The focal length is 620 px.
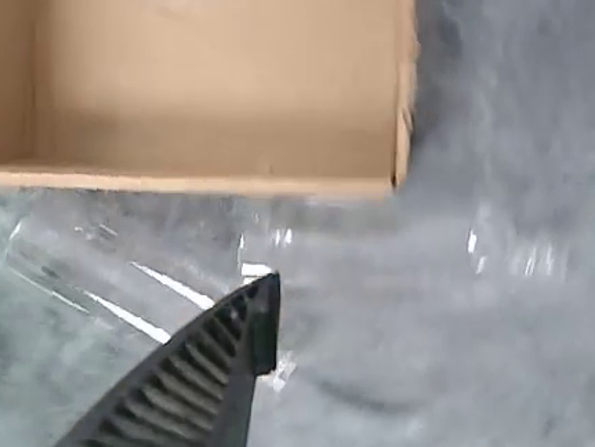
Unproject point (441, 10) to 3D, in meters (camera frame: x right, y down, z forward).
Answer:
(0.054, -0.081, 0.230)

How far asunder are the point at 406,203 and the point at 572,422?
0.343ft

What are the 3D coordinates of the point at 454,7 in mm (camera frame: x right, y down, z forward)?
(60, -82, 229)

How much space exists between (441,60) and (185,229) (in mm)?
122

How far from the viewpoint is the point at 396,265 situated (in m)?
0.24

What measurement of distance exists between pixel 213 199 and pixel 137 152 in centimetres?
3.7

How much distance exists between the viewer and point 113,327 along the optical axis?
0.27 metres

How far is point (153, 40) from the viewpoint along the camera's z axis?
25.5cm

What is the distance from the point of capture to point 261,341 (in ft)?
0.38

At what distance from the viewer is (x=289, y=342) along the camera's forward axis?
0.25m

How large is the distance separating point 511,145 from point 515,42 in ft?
0.13

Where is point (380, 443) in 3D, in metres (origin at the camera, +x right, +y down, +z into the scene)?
(0.033, 0.087, 0.250)

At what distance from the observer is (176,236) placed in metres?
0.26

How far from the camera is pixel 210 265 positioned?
257 mm

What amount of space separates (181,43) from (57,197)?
0.273ft

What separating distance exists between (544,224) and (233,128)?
4.97 inches

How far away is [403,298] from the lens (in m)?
0.24

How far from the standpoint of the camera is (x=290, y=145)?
0.805 ft
